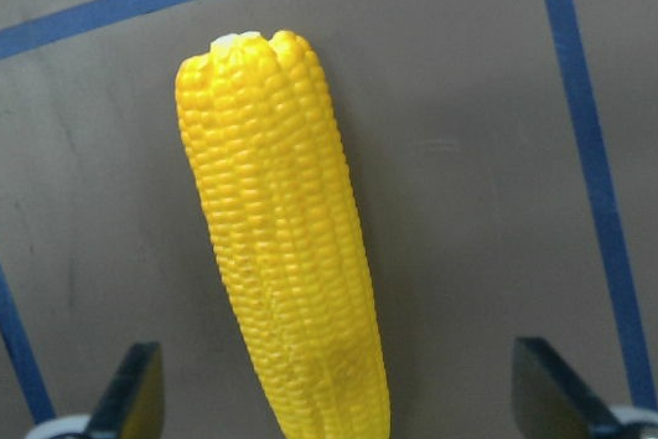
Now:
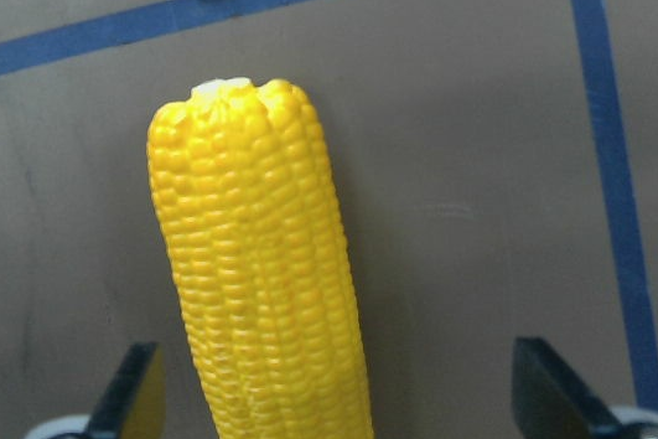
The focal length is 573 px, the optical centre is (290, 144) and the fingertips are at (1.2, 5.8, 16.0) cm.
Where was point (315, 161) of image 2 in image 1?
[318, 97]
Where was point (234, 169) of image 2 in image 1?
[251, 102]
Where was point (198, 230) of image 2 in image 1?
[223, 157]
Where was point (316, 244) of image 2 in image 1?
[323, 167]
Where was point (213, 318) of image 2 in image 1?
[238, 233]
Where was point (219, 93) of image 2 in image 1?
[235, 43]
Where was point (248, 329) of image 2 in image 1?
[268, 240]
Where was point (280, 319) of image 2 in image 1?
[295, 231]
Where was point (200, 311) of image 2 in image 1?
[227, 230]
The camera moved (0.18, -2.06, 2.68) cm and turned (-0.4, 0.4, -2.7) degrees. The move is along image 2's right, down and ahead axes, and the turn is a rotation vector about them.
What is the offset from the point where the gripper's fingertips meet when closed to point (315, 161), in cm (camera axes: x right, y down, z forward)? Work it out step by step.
Same point in image 1: (318, 97)
Lens distortion: small
Corrected for the turn = (318, 97) rotated by (0.4, -0.4, 2.7) degrees = (316, 94)
Shift in y = 94 - 161 = -67 px
Pixels from centre = 94 - 144 = -50 px
Depth = (focal length · move down - pixels from centre · move ahead) / shift = (573 · (-2.06) - (-50) · 2.68) / (-67) = (-1180.38 - (-134)) / (-67) = -1046.38 / (-67) = 15.6 cm
Right of the camera = (x - centre x) · depth / focal length = (315 - 290) · 15.6 / 573 = 0.7 cm
Down from the camera = (y - centre y) · depth / focal length = (161 - 144) · 15.6 / 573 = 0.5 cm
From the fingertips = (right, down, depth) - fingertips = (0.7, 0.5, 15.6) - (1.2, 5.8, 16.0) = (-0.5, -5.3, -0.4) cm
Would closing now pinch that exact spot? no
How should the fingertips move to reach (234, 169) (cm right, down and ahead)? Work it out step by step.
Same point in image 1: (251, 102)
Lens distortion: small
Corrected for the turn = (251, 102) rotated by (0.4, -0.4, 2.7) degrees = (249, 96)
Shift in y = 96 - 169 = -73 px
Pixels from centre = 96 - 144 = -48 px
Depth = (focal length · move down - pixels from centre · move ahead) / shift = (573 · (-2.06) - (-48) · 2.68) / (-73) = (-1180.38 - (-128.64)) / (-73) = -1051.74 / (-73) = 14.4 cm
Right of the camera = (x - centre x) · depth / focal length = (234 - 290) · 14.4 / 573 = -1.4 cm
Down from the camera = (y - centre y) · depth / focal length = (169 - 144) · 14.4 / 573 = 0.6 cm
From the fingertips = (right, down, depth) - fingertips = (-1.4, 0.6, 14.4) - (1.2, 5.8, 16.0) = (-2.6, -5.2, -1.6) cm
Would closing now pinch that exact spot? no
